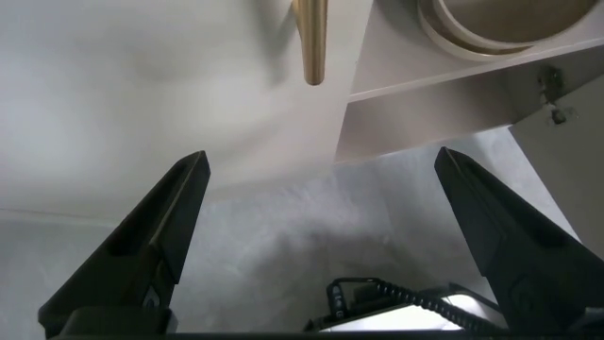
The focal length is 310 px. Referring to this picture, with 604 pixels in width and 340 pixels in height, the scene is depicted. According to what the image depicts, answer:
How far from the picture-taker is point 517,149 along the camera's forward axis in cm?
77.2

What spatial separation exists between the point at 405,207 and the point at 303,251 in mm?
266

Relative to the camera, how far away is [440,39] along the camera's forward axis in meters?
0.35

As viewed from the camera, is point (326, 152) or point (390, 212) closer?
point (326, 152)

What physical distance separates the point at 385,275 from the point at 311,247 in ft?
0.60

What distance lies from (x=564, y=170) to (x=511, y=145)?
0.21 m

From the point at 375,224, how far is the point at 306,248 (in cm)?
17.3

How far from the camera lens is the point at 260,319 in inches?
27.24

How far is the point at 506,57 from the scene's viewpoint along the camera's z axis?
34.6cm

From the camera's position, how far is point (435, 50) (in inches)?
14.75

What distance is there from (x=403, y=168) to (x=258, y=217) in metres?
0.37

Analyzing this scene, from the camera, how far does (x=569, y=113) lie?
0.53 m

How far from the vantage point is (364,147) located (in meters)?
0.65

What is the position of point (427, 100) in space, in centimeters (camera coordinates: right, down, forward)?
(27.1, -15.7, 65.9)

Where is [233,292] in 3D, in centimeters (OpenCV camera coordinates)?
(-15.5, 27.0, 70.2)

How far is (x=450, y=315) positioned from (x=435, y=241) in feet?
1.01

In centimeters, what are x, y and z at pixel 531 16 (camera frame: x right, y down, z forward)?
(24.7, -16.8, 32.7)

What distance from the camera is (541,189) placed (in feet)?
2.44

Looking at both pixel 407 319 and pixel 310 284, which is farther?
pixel 310 284

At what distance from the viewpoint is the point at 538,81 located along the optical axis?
567mm
